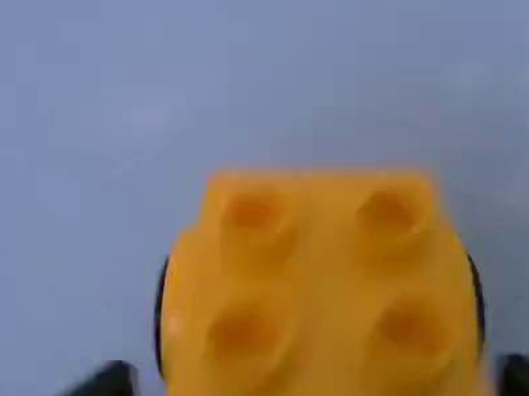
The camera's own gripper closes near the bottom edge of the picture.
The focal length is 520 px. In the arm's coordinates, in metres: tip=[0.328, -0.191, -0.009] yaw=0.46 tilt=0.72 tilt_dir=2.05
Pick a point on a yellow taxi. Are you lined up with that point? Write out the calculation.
Yellow taxi: pixel (316, 311)
Going straight down, the gripper lands at: (318, 387)
Error right in the image ≈ 0.000 m
Error up in the image ≈ 0.012 m
Image right, in the arm's axes = (cos(yaw), sin(yaw)) = (cos(0.46), sin(0.46)) = (0.896, 0.444)
Image up, in the arm's axes = (-sin(yaw), cos(yaw)) = (-0.444, 0.896)
Move = error right * image right + error up * image up = 0.000 * (0.896, 0.444) + 0.012 * (-0.444, 0.896) = (-0.005, 0.011) m
New position = tip + move = (0.328, -0.191) + (-0.005, 0.011) = (0.323, -0.180) m
Distance to move = sqrt((-0.005)^2 + 0.011^2) = 0.012 m
Lined up (within 0.02 m)? 0.012 < 0.02, so yes
